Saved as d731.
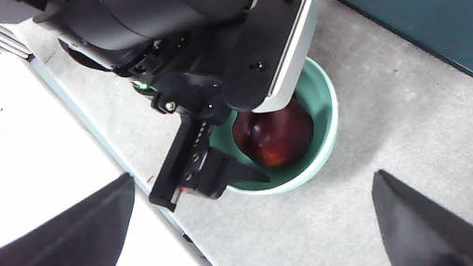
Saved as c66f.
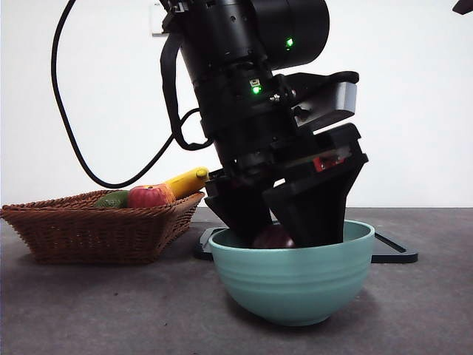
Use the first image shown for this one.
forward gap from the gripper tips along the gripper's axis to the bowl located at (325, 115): 18.2 centimetres
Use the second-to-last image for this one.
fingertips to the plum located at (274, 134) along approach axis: 16.8 centimetres
